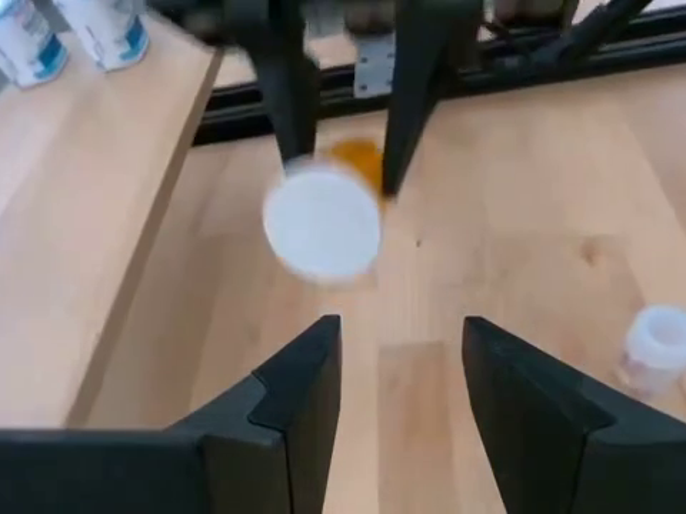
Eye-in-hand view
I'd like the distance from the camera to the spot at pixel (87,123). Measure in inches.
Approx. 13.0 in
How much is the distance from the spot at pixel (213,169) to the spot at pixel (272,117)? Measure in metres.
Approx. 0.331 m
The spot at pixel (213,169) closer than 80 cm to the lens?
Yes
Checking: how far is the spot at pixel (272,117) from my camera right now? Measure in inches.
Approx. 8.0 in
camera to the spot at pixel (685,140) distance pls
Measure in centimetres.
Approx. 38.5 cm
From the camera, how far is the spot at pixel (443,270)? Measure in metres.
Approx. 0.364 m
